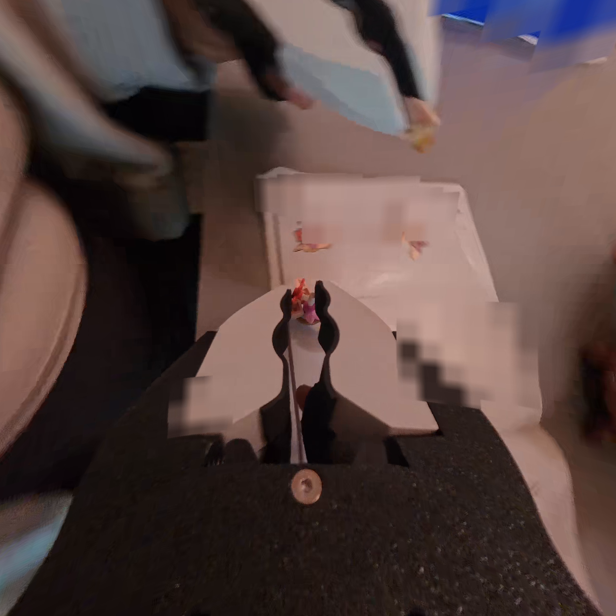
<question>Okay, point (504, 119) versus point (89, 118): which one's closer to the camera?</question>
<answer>Point (89, 118).</answer>
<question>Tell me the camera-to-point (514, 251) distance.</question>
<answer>223 mm.</answer>
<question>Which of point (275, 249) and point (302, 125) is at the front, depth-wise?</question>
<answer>Point (275, 249).</answer>
